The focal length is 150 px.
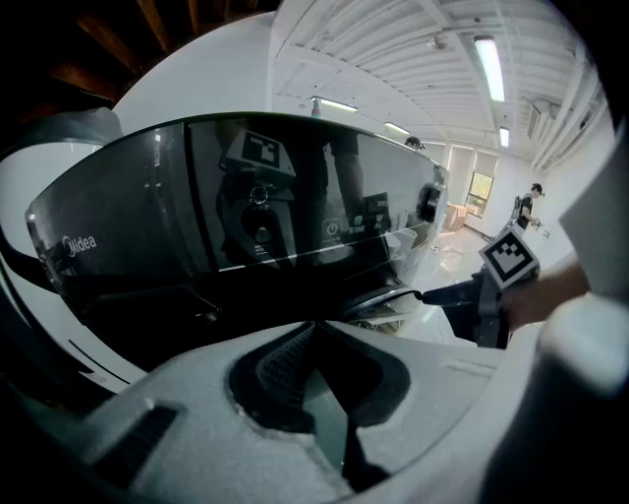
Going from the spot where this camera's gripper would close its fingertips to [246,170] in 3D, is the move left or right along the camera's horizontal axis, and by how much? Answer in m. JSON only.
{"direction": "left", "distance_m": 0.050}

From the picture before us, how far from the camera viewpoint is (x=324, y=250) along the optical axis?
12.4 centimetres

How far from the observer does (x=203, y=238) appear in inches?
3.31

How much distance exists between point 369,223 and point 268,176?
3.84 inches

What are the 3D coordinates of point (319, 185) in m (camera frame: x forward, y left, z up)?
(0.104, -0.004, 0.046)

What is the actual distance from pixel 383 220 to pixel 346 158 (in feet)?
0.248

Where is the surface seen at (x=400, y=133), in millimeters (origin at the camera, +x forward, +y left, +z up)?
(4040, -3061, 4057)

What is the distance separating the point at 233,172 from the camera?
7.8 centimetres

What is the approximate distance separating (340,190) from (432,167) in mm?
164

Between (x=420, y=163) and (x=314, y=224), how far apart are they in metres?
0.149

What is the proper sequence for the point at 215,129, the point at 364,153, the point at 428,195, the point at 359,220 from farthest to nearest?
the point at 428,195 > the point at 359,220 > the point at 364,153 > the point at 215,129

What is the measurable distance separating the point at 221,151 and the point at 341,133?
0.076 meters

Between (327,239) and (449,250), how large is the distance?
11.031ft

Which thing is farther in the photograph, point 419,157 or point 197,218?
point 419,157

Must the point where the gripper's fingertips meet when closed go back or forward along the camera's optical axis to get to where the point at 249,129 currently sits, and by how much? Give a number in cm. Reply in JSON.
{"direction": "back", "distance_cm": 3.8}

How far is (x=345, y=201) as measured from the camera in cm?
11.9

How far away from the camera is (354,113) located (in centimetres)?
342.9

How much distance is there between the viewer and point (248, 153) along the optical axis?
7.7 cm

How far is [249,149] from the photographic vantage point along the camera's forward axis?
7.6cm

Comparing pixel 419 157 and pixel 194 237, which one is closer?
pixel 194 237

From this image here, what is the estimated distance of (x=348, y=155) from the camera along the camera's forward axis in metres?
0.093

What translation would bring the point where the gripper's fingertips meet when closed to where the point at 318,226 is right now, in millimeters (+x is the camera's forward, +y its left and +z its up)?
(4, 4, 70)

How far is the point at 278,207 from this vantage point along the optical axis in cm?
9.9

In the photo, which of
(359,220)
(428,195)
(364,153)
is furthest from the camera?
(428,195)

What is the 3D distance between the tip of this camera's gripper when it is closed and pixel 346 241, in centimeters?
6.6

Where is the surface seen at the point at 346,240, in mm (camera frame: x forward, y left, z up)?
(129, -29, 6)
